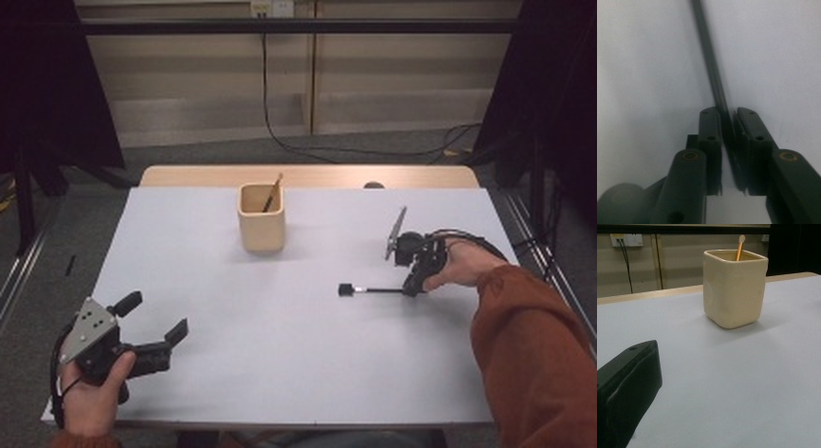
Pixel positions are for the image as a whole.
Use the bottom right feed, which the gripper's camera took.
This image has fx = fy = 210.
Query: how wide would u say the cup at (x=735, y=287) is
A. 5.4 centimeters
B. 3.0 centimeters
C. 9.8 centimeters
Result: C. 9.8 centimeters
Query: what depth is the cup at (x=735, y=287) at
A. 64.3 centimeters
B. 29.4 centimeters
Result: B. 29.4 centimeters
